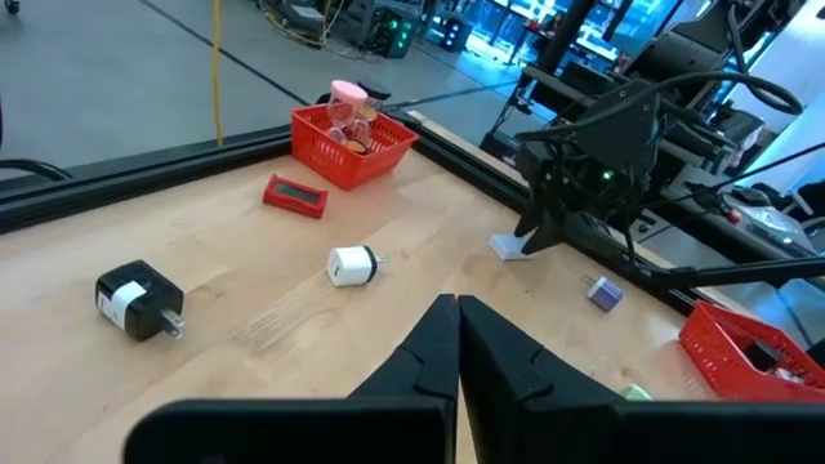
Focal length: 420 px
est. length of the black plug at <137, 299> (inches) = 2.3
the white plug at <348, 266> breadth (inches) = 1.8
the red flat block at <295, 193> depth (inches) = 17.2
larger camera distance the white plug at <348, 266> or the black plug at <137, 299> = white plug
